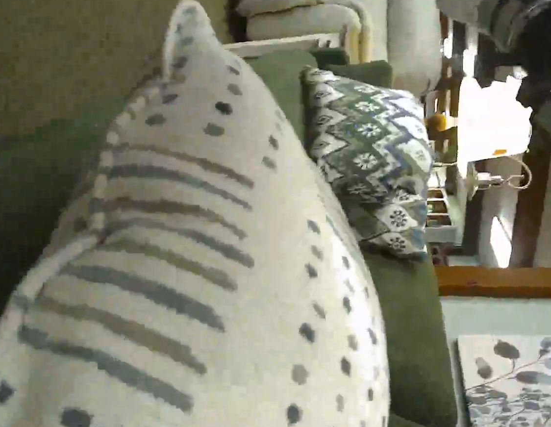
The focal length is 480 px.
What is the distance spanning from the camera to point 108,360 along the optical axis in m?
0.202

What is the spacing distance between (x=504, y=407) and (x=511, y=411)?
0.029 meters

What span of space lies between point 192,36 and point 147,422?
0.312 meters

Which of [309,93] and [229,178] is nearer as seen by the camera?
[229,178]

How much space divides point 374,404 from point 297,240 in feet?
0.439

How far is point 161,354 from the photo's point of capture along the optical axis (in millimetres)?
214

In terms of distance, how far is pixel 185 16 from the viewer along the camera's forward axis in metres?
0.413

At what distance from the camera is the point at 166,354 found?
0.216 m

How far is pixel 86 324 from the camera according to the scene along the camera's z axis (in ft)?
0.697

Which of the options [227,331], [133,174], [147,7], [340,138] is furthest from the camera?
[147,7]

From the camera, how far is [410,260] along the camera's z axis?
152.9cm

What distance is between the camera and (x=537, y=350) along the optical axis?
164.4 cm

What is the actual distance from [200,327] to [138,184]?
106 mm

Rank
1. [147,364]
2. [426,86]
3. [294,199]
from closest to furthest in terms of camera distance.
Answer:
[147,364]
[294,199]
[426,86]

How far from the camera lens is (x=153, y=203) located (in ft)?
0.927

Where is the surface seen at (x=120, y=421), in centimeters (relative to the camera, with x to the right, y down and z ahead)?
(-6.6, 8.6, 18.7)

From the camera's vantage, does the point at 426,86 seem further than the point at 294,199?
Yes

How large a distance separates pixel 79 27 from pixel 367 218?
3.146ft

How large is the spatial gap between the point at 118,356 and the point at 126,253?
0.062 meters

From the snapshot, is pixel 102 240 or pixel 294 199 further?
pixel 294 199

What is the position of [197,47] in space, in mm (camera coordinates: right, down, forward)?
(-61, -132, 394)

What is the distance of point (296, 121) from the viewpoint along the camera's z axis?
1.283m

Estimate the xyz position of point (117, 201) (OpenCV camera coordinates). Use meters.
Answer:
(-0.093, -0.009, 0.284)
